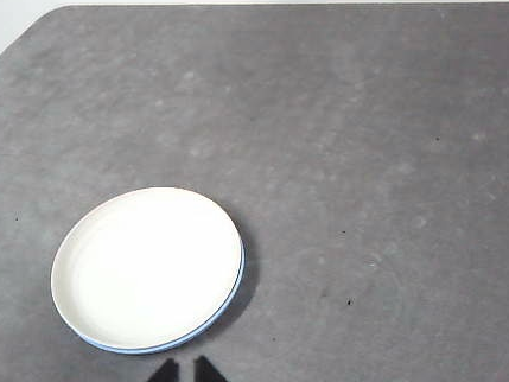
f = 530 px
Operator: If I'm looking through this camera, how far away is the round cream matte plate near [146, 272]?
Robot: 57.2 centimeters
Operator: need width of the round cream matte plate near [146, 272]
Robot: 19.9 centimeters
